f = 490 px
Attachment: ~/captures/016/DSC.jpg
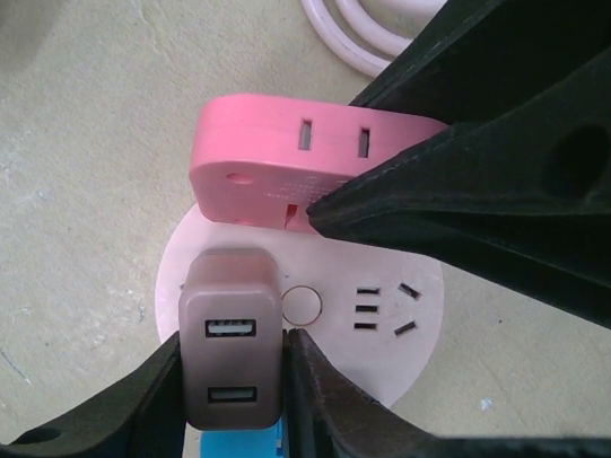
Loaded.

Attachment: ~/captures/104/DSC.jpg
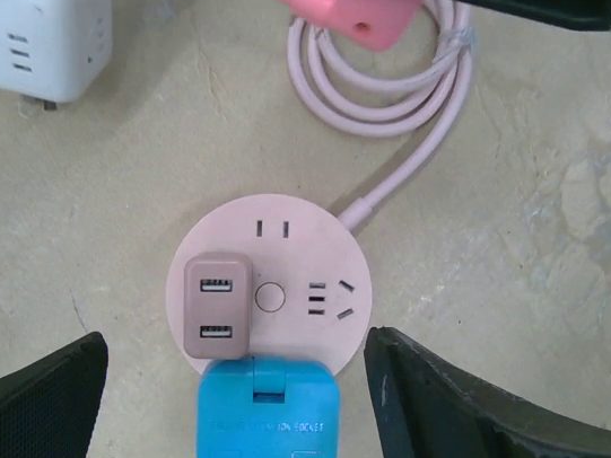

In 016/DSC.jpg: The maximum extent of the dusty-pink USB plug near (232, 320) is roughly 48 mm.
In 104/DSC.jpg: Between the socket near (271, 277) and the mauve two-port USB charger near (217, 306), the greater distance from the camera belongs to the socket.
